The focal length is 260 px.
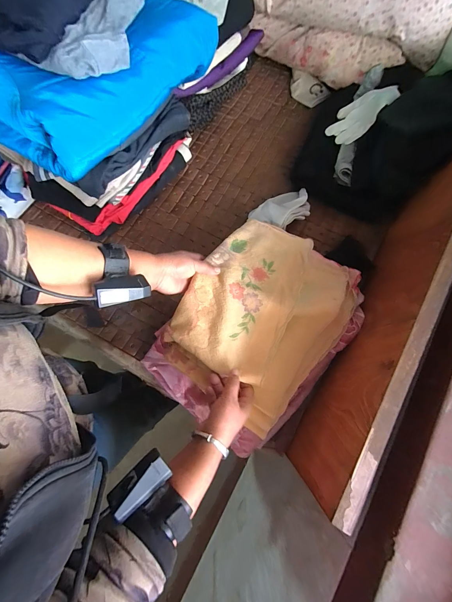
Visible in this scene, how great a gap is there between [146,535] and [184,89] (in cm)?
82.3

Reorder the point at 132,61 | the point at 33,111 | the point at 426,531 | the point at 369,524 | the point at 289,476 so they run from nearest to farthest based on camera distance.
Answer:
the point at 426,531, the point at 369,524, the point at 33,111, the point at 132,61, the point at 289,476

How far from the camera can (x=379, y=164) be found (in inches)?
22.65

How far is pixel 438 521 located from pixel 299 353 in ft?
0.87

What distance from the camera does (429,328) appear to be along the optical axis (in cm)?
35.5

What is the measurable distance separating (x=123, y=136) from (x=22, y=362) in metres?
0.39

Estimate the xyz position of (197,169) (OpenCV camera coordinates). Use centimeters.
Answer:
(-7.3, -34.2, 68.6)

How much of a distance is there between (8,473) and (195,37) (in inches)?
27.11

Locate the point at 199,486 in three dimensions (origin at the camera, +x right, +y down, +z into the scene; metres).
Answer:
(-0.032, 0.224, 0.312)

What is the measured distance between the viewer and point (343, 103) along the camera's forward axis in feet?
2.17

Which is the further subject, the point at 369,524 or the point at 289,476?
the point at 289,476

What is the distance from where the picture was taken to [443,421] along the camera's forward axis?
31.6 centimetres

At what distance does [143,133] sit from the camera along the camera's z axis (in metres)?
0.54

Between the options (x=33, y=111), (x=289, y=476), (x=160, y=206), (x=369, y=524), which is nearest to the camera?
(x=369, y=524)

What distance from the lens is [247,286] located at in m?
0.48

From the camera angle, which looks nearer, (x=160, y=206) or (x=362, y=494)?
(x=362, y=494)

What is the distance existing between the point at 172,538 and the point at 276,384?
0.838 feet

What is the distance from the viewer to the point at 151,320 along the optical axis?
1.923ft

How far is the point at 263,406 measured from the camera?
0.44 meters

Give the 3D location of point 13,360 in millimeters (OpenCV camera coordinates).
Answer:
(-177, 50, 219)

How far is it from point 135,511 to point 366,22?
97.4cm

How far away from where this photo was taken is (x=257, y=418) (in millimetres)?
460

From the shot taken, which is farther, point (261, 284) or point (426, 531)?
point (261, 284)
